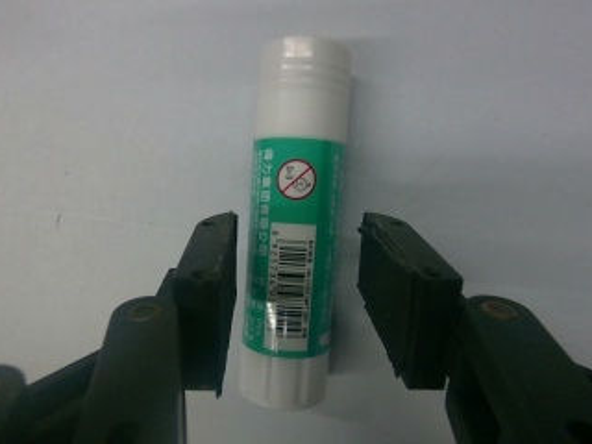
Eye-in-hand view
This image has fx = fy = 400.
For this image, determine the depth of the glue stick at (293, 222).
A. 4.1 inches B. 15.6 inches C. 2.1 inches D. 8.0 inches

A

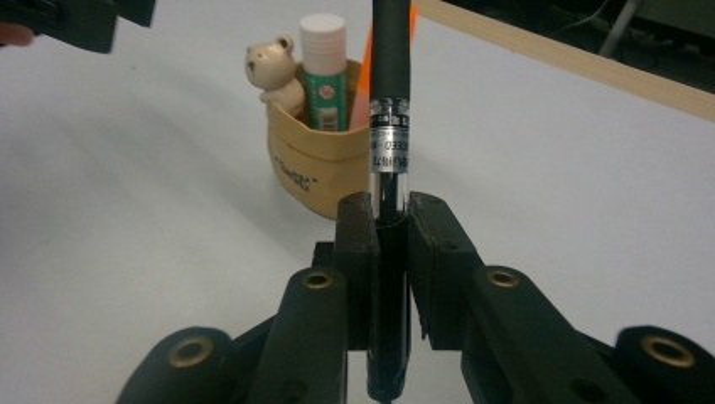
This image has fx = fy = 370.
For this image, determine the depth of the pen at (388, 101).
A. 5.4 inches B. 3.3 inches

B

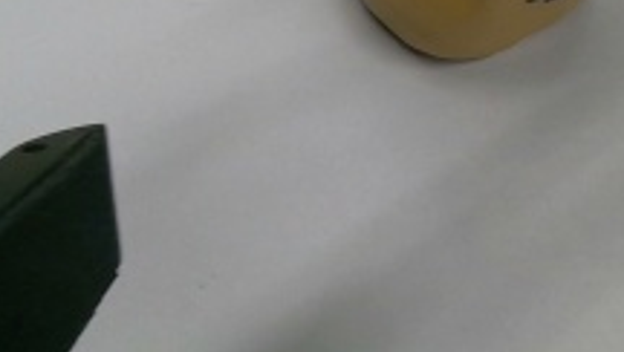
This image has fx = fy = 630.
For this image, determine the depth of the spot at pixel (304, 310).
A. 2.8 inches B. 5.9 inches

B

